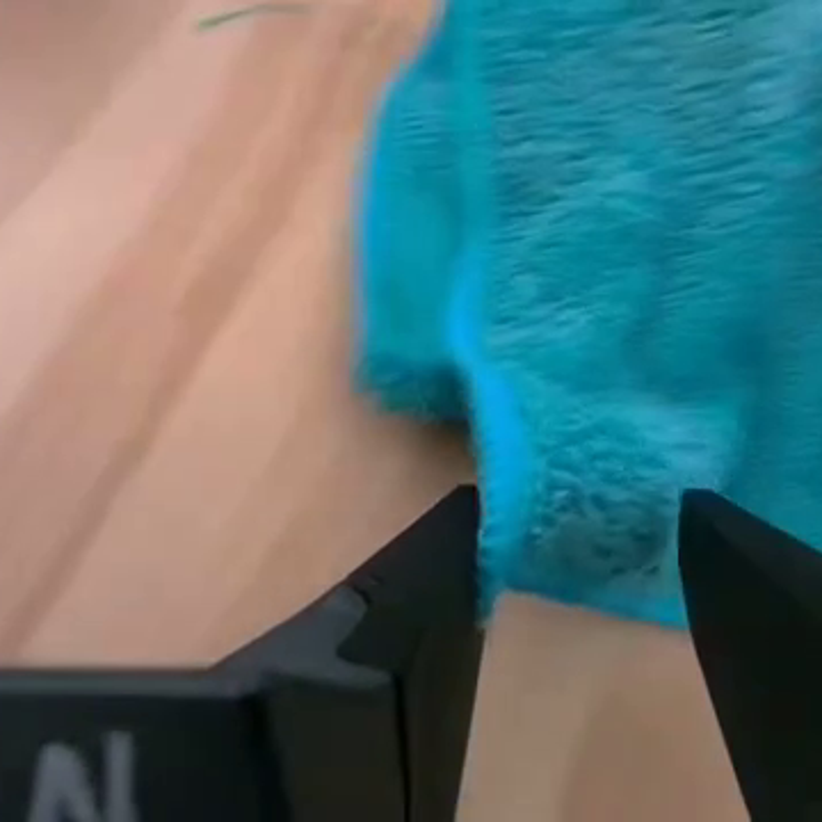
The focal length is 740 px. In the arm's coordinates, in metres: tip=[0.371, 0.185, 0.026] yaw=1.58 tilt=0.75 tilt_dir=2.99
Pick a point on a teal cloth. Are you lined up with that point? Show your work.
Teal cloth: at (804, 247)
Where the gripper would land, going straight down: (573, 543)
Gap right in the image ≈ 0.042 m
Gap up in the image ≈ 0.054 m
Image right, in the arm's axes = (cos(yaw), sin(yaw)) = (cos(1.58), sin(1.58)) = (-0.009, 1.000)
Image up, in the arm's axes = (-sin(yaw), cos(yaw)) = (-1.000, -0.009)
Move = gap right * image right + gap up * image up = 0.042 * (-0.009, 1.000) + 0.054 * (-1.000, -0.009) = (-0.054, 0.042) m
Target = tip + move = (0.371, 0.185) + (-0.054, 0.042) = (0.317, 0.227) m
Length of the move = sqrt((-0.054)^2 + 0.042^2) = 0.068 m
Lined up (within 0.02 m)? 0.068 >= 0.02, so no
